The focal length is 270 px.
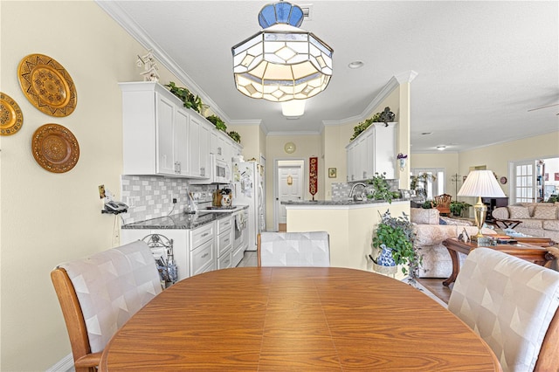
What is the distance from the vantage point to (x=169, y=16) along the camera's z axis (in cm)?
225

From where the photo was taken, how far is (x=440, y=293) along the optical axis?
9.95ft

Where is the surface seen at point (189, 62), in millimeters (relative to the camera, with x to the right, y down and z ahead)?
(-1042, -1425, 3074)

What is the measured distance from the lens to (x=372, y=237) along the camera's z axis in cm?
303

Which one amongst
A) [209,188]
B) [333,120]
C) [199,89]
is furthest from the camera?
[333,120]

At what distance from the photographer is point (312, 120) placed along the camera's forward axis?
18.6 ft

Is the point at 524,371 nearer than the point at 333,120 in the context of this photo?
Yes

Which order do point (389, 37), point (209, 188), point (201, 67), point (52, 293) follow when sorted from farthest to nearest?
1. point (209, 188)
2. point (201, 67)
3. point (389, 37)
4. point (52, 293)

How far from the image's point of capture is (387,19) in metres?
2.31

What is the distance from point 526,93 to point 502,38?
7.42 ft

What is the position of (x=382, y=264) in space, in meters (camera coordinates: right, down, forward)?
(1.06, 0.81, 2.75)

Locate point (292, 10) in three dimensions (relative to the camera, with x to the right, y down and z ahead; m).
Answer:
(0.06, -0.85, 1.30)

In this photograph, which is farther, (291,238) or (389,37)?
(389,37)

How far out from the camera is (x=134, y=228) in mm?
2301

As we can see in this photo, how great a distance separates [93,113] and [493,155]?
10738 mm

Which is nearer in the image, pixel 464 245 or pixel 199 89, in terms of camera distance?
pixel 464 245

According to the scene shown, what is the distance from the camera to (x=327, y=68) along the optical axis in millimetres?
1299

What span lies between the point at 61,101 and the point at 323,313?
6.63 ft

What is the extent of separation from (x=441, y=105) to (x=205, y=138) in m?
4.18

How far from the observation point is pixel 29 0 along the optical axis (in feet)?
5.11

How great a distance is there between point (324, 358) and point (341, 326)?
19cm

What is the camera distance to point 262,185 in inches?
238

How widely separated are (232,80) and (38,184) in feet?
8.35
